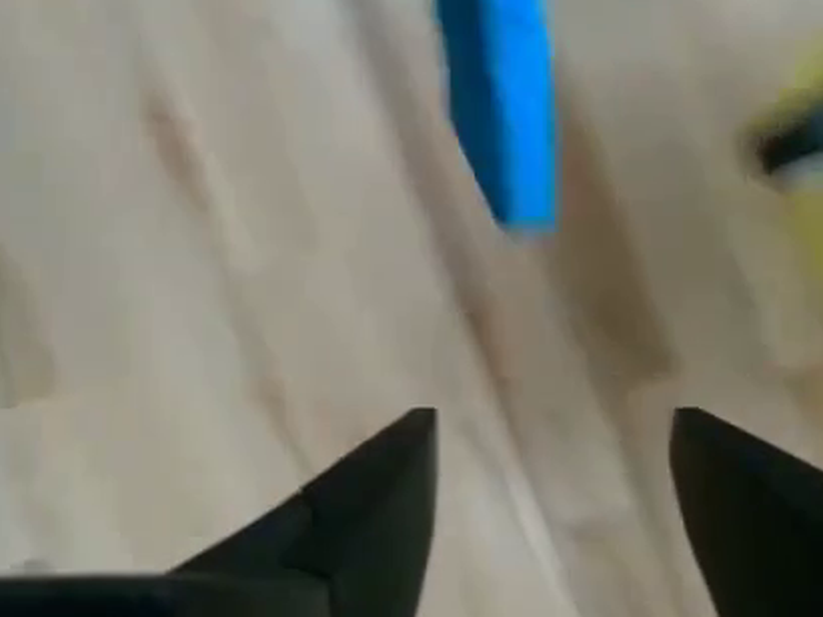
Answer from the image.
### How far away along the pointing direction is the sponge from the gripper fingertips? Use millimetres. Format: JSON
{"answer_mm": 42}

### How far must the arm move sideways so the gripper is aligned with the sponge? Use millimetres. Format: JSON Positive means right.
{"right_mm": -12}

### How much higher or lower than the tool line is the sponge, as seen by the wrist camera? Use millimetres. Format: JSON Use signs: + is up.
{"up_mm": 55}

